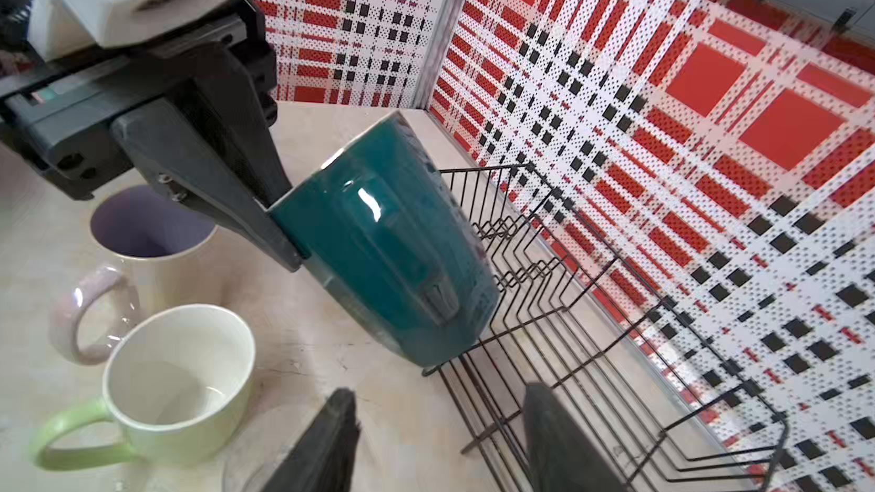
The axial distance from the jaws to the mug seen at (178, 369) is 13.4 centimetres.
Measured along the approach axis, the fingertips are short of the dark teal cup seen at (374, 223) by 6.8 centimetres.
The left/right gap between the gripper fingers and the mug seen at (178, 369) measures 20.0 centimetres left.
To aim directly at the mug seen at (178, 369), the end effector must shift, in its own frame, down.
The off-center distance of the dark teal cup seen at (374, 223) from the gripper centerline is 2.4 centimetres left.
